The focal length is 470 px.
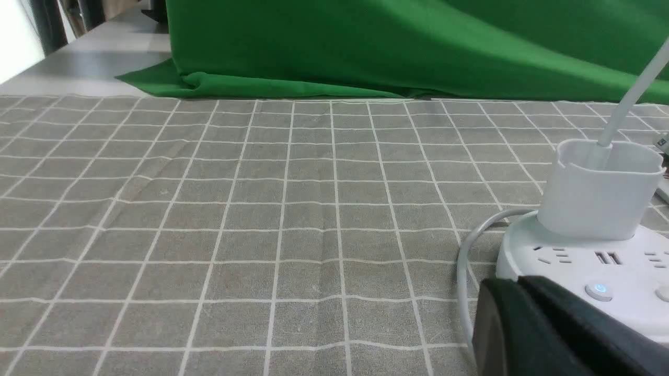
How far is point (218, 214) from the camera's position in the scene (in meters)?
0.413

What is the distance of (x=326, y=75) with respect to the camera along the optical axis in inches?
24.75

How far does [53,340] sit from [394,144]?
35.8cm

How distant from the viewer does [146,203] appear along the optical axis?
1.399ft

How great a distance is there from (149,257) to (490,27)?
1.599 feet

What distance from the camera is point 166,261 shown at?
364 mm

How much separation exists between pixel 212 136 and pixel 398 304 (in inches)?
12.23

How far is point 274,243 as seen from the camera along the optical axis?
0.381 m

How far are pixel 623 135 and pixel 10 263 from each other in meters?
0.614

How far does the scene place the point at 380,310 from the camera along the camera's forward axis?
32.3cm

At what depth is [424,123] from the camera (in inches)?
22.04

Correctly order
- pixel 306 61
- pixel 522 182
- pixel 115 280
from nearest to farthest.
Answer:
pixel 115 280 → pixel 522 182 → pixel 306 61

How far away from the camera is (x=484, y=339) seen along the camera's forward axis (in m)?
0.110

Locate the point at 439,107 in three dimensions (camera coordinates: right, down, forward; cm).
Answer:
(13.0, -11.0, 59.9)

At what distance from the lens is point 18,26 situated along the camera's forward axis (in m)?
1.033

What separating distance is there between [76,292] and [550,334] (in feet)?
1.103

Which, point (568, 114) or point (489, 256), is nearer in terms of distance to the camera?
point (489, 256)

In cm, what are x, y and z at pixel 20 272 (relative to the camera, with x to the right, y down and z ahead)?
(-23.6, 5.9, 35.4)

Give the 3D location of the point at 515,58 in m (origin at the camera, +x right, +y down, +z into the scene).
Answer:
(0.229, -0.173, 0.607)

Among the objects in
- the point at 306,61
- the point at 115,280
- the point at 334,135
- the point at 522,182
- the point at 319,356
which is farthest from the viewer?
the point at 306,61

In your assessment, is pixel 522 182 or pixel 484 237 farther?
pixel 522 182

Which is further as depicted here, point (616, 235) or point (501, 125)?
point (501, 125)

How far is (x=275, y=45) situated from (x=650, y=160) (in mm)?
443
